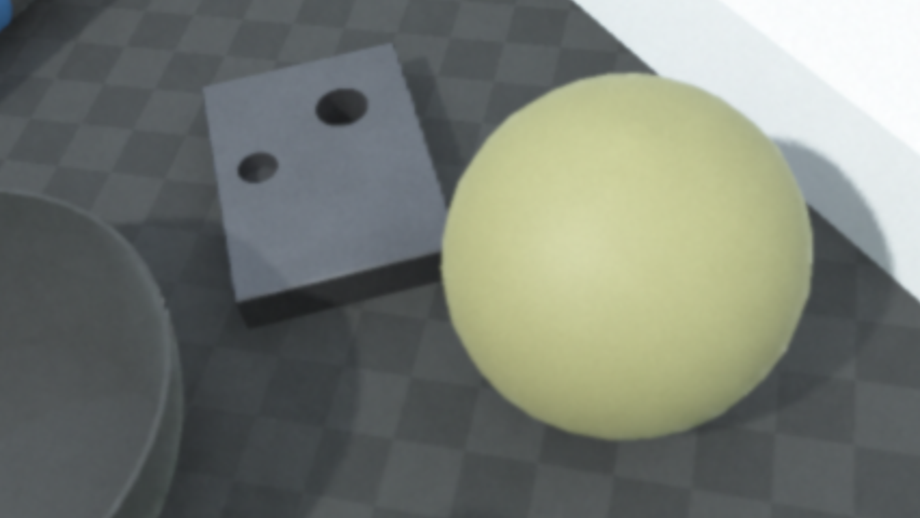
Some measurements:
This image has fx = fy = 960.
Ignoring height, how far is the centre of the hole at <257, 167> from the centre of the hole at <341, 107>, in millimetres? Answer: 27
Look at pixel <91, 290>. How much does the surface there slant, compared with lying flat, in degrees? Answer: 68
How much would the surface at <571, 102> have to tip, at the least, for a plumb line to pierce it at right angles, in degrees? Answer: 28
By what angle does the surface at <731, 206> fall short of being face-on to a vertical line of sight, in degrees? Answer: 36
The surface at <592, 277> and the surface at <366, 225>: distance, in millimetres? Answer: 82
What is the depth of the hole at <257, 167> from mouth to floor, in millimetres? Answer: 5
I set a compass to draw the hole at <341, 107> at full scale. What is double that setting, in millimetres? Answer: 13
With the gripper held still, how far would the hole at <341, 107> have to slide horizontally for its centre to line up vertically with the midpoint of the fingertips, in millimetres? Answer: 153
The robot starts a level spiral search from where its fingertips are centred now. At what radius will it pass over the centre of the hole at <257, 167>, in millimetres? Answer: 139
